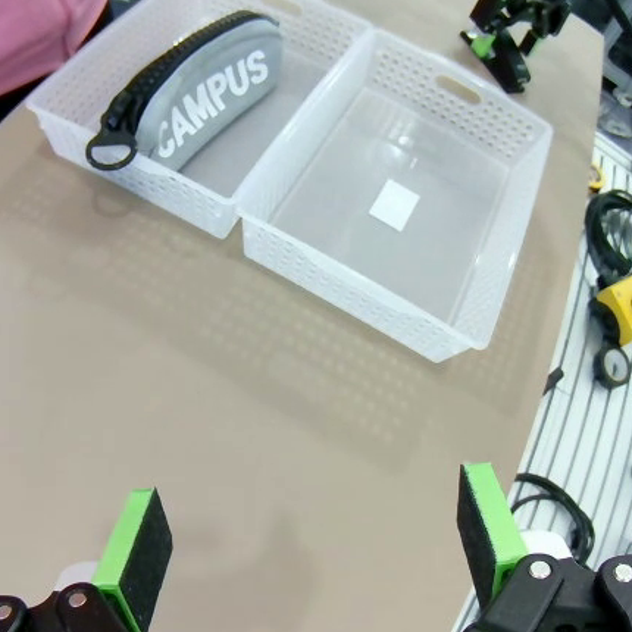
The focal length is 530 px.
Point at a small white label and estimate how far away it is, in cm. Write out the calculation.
Position in the image: (394, 205)
Edge pixels: (378, 196), (410, 214)
Size in the image = √((410 − 378)² + (214 − 196)²) = 37 px
True size ≈ 3.5 cm
Distance = focal length × true size / size in the image = 530 × 3.5 / 37 = 50.1 cm
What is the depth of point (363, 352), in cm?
43.6
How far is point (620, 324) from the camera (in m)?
0.59
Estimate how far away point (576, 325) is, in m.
0.63
